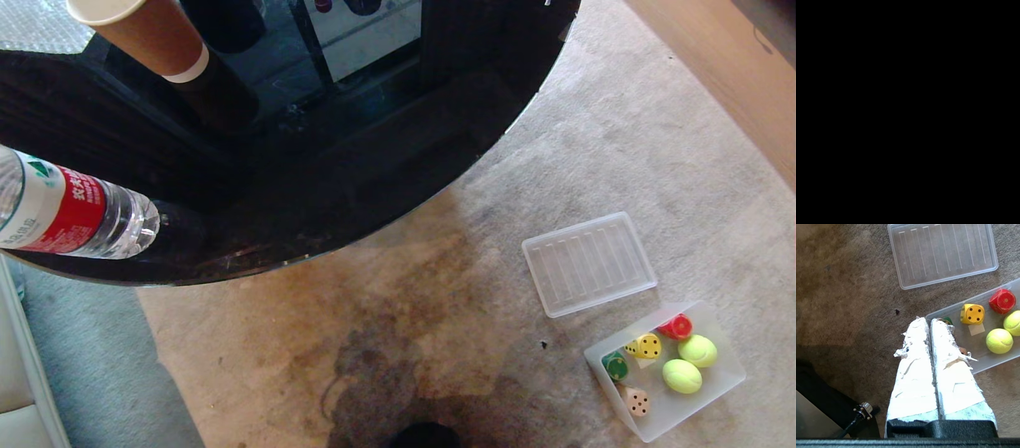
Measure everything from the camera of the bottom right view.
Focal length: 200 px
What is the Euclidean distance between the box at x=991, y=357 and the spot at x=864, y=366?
36.2 centimetres.

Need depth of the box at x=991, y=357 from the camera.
55.6 centimetres.

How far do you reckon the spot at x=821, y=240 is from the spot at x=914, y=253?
26.4 centimetres.

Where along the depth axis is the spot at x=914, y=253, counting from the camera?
56.3 centimetres.

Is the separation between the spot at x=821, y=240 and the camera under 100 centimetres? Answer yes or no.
Yes.

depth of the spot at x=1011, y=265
54.0 centimetres.

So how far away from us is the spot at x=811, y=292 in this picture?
58.0 centimetres.

